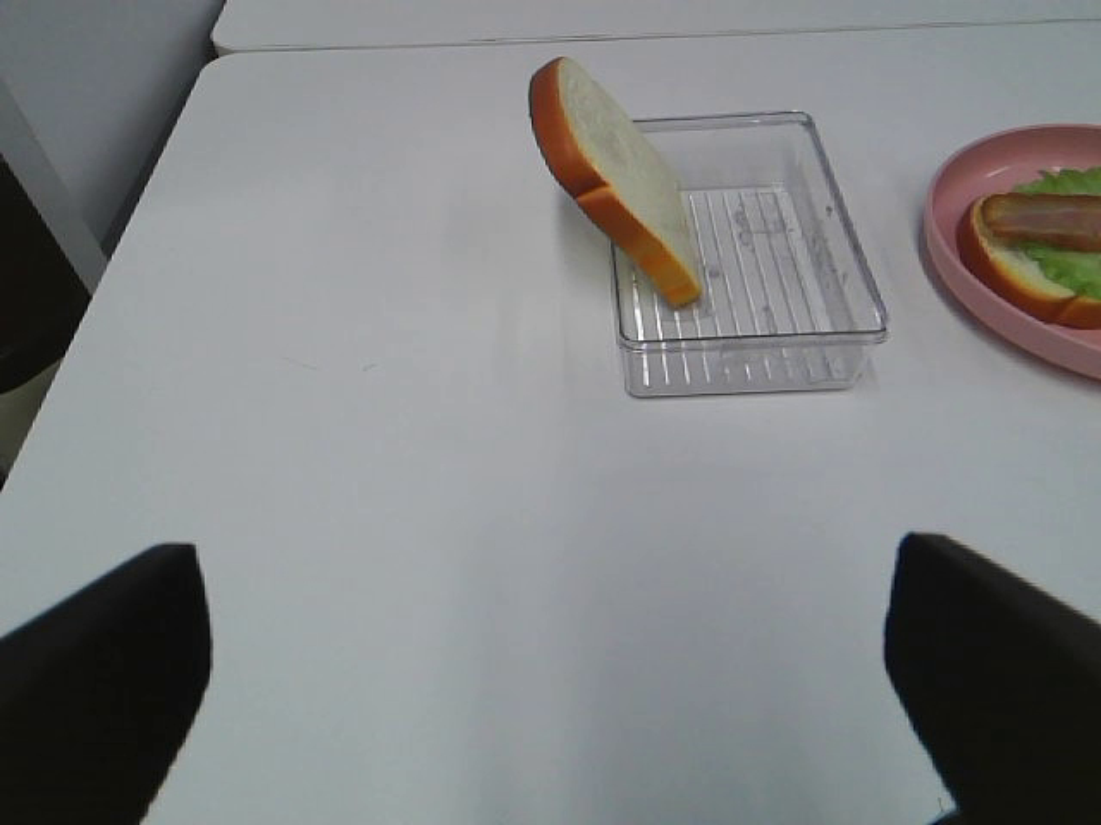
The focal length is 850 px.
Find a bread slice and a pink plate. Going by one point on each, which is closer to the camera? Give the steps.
Bread slice: at (594, 146), depth ≈ 43.5 cm
Pink plate: at (1007, 158), depth ≈ 54.9 cm
Compare the depths: 43.5 < 54.9
Closer: bread slice
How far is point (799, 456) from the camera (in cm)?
42.7
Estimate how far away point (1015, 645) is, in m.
0.093
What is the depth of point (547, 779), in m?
0.331
